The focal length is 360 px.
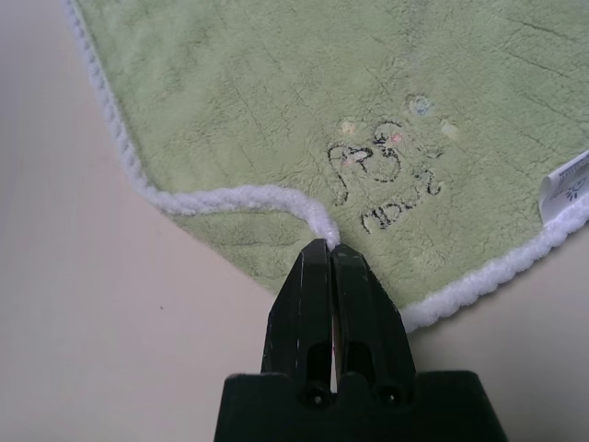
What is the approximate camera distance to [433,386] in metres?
0.067

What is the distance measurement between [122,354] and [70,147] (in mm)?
112

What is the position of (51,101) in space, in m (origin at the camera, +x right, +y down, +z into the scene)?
(-0.133, -0.070, 0.199)

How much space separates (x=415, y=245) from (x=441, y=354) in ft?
0.147

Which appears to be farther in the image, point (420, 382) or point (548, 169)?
point (548, 169)

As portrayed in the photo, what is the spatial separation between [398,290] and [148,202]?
121mm

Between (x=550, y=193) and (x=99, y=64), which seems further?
(x=99, y=64)

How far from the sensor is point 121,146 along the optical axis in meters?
0.181

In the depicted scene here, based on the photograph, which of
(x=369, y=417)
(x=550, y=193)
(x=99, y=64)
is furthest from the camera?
(x=99, y=64)

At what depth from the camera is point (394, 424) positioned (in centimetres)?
6.1

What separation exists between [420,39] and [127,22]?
0.527ft

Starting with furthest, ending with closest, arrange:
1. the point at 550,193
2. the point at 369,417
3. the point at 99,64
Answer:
the point at 99,64
the point at 550,193
the point at 369,417

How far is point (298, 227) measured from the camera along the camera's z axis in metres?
0.142

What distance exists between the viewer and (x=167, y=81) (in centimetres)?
17.5

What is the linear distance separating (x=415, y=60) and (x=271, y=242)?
0.321 feet

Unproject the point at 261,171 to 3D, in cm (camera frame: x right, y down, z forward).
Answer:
(-1.2, -2.3, 15.0)

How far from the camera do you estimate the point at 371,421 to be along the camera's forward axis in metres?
0.061

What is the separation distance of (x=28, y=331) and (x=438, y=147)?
193mm

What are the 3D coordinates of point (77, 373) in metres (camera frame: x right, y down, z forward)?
(-0.090, 0.062, 0.153)

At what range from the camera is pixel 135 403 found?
0.147 metres

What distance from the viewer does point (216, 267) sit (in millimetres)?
162

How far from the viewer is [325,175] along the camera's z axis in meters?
0.146

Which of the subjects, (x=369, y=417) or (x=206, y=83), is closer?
(x=369, y=417)
